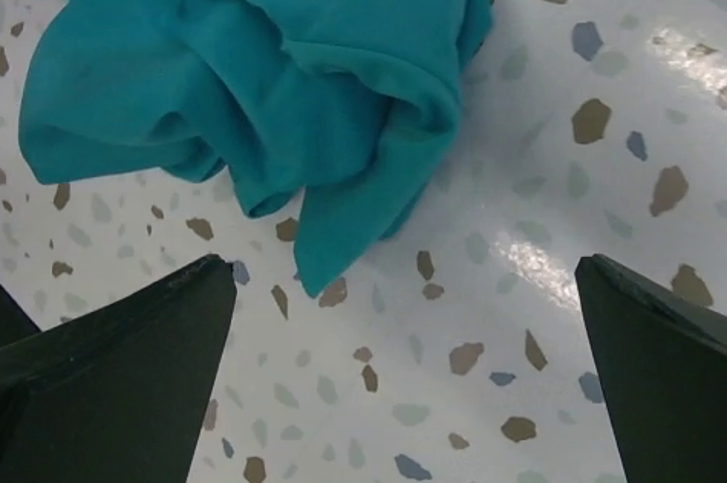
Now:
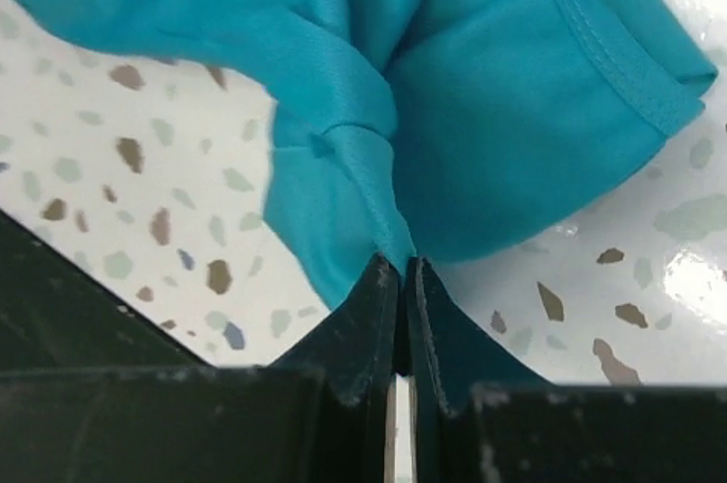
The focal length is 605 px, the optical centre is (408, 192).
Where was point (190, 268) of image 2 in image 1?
[230, 456]
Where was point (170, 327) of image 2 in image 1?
out of view
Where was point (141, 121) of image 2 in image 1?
hidden
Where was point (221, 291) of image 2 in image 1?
out of view
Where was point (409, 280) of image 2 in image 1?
on the gripper
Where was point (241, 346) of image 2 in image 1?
out of view
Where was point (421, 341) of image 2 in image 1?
on the gripper
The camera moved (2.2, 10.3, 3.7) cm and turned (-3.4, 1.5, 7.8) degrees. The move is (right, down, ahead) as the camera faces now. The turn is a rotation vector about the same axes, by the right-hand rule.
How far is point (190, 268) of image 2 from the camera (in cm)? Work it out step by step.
Match in image 1: (230, 456)
Lens distortion: small
Without the rotation = (230, 456) rotated by (3.4, -1.5, -7.8) degrees = (252, 438)
Shift in y = 438 - 268 = 170 px
Pixels from centre = 438 - 192 = 246 px
Depth = (focal length * move down - pixels from centre * move ahead) / shift = (605 * 10.3 - 246 * 3.7) / 170 = (6231.5 - 910.2) / 170 = 5321.3 / 170 = 31.3 cm
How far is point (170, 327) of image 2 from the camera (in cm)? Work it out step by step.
Match in image 1: out of view, so can't triangulate
Estimated depth ~ 32.0 cm
